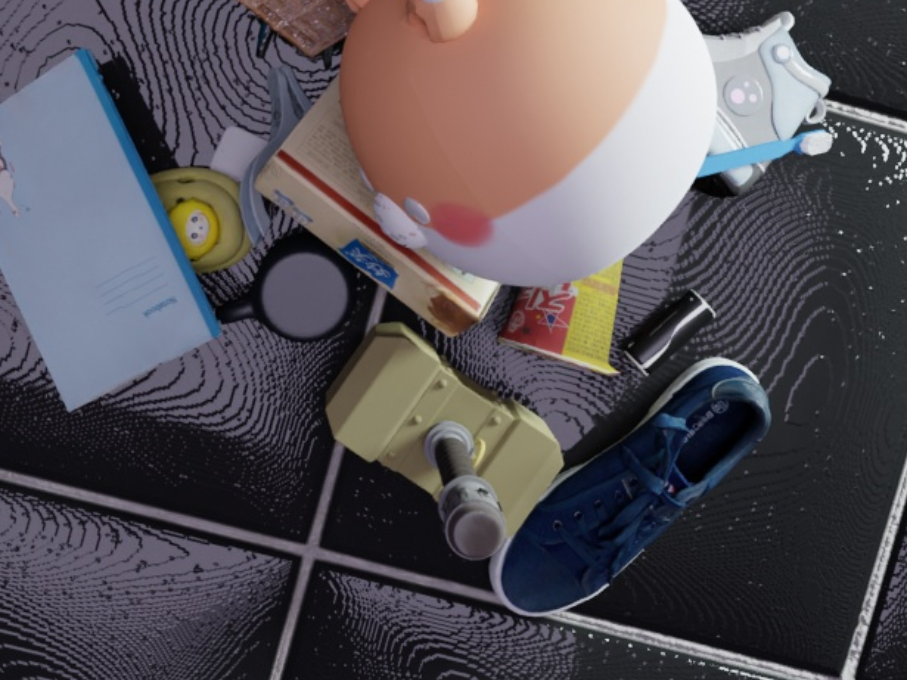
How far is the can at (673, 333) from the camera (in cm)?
117.9
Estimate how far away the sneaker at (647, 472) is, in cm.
114.1
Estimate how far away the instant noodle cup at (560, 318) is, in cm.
114.6
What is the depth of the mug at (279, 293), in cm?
112.8
